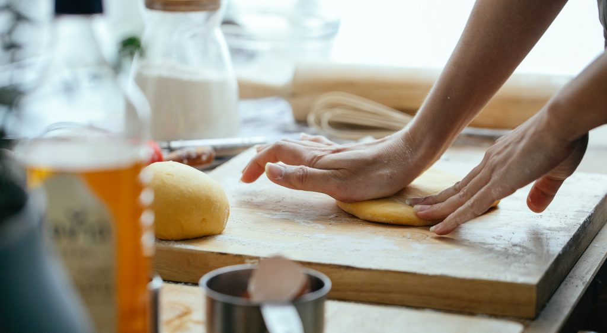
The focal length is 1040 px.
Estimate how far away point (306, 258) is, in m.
0.77
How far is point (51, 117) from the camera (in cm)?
58.9
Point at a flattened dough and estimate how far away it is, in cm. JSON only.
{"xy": [398, 204], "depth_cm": 87.4}
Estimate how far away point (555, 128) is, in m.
0.76
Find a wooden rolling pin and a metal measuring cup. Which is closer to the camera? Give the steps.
Wooden rolling pin: pixel (403, 90), depth ≈ 126.5 cm
Metal measuring cup: pixel (249, 311), depth ≈ 60.6 cm
Comparison: 60.6 < 126.5
Closer: metal measuring cup
